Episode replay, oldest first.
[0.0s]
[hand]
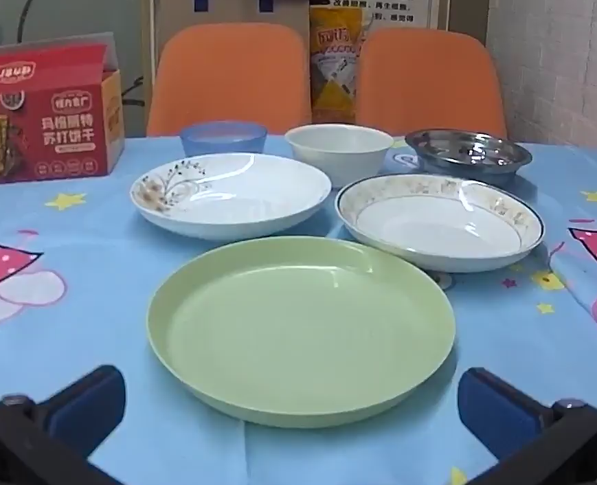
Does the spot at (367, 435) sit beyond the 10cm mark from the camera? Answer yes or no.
yes

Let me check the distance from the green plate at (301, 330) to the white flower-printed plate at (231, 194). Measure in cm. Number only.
23.2

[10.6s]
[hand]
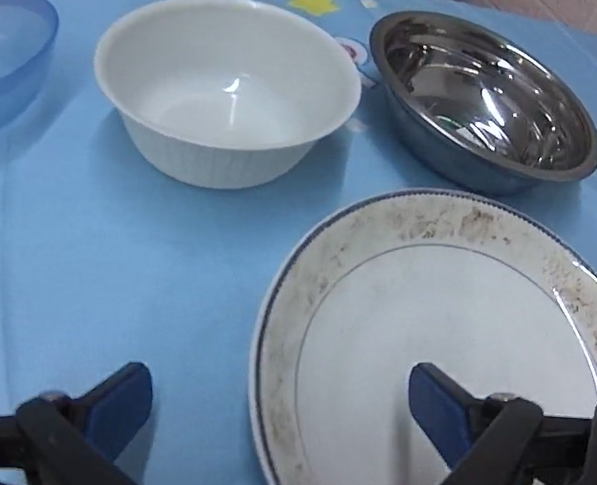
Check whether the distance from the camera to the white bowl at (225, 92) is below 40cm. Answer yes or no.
yes

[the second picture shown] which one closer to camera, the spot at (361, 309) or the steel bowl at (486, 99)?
spot at (361, 309)

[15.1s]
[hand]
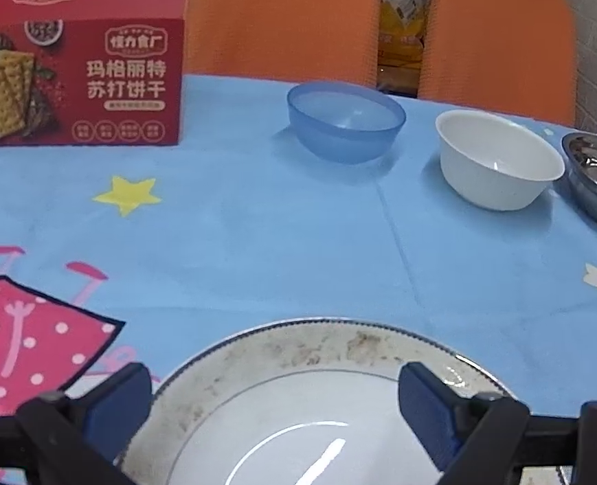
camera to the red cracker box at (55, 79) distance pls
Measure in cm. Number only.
35.2

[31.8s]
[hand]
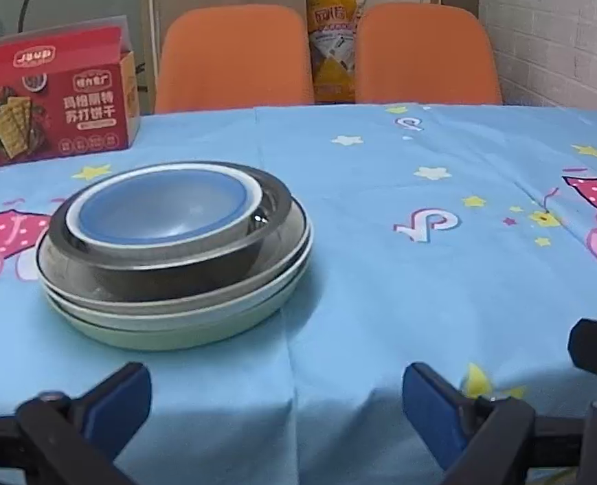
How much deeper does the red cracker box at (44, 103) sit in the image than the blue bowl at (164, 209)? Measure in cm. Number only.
23.1

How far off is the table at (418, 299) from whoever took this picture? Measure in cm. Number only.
30.7

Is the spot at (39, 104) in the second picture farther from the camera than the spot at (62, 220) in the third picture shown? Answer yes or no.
no

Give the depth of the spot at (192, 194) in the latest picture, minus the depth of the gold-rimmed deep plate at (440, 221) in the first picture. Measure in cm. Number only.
-13.2

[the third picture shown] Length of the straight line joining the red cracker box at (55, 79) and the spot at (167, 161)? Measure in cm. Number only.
11.3

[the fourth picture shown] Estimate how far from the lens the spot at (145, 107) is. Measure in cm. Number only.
165.5

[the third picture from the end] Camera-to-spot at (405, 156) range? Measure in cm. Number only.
26.8

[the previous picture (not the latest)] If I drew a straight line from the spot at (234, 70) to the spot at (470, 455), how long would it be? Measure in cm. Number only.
92.2

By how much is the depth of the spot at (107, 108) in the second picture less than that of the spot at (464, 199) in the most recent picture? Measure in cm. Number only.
19.9

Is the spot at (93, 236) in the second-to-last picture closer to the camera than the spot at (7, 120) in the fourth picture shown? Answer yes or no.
yes

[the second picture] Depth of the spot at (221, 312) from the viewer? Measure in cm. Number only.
19.0

